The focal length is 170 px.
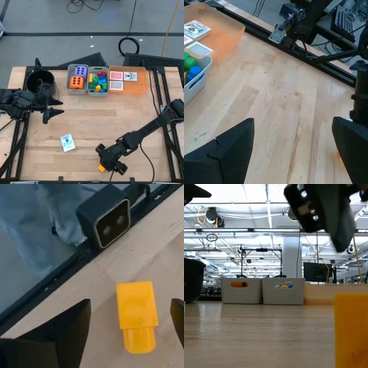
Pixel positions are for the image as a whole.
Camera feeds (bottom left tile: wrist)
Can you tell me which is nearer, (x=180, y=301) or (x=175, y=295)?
(x=180, y=301)

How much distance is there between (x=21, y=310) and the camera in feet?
0.592

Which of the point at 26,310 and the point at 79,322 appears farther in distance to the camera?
the point at 26,310

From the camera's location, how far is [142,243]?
183 millimetres

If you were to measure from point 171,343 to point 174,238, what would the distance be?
11.2cm

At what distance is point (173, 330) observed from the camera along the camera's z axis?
14.8 cm

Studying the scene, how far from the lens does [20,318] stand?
178 mm

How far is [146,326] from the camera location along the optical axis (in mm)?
125

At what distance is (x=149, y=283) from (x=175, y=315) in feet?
0.151

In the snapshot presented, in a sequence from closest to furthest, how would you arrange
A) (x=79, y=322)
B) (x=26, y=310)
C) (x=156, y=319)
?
(x=79, y=322)
(x=156, y=319)
(x=26, y=310)

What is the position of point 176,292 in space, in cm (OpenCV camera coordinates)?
(8.7, 1.7, 15.9)

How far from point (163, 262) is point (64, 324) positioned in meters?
0.138

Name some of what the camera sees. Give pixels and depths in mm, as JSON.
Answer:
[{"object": "yellow brick", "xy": [136, 314], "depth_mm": 129}]

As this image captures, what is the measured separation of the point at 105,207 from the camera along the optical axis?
5.63 inches

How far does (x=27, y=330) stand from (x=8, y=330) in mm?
19

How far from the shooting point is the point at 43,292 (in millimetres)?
183

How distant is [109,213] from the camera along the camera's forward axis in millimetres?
144

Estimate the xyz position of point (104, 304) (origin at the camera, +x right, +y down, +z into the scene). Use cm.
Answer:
(1.3, 2.9, 16.8)
